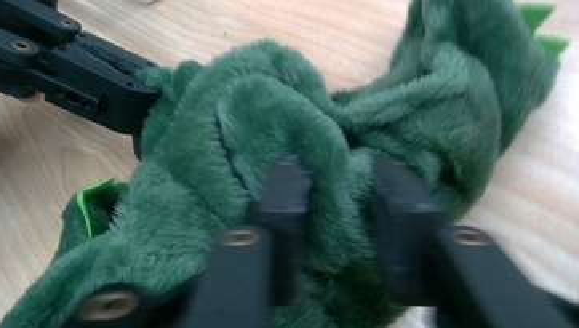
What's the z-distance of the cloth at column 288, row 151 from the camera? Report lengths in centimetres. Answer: 10.4 centimetres
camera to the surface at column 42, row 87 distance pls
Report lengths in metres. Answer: 0.159 metres
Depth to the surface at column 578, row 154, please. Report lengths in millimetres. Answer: 138 millimetres
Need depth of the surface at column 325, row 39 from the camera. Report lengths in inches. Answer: 8.6 inches
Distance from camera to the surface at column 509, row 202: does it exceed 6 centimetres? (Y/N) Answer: Y
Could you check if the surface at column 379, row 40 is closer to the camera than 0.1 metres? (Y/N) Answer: N
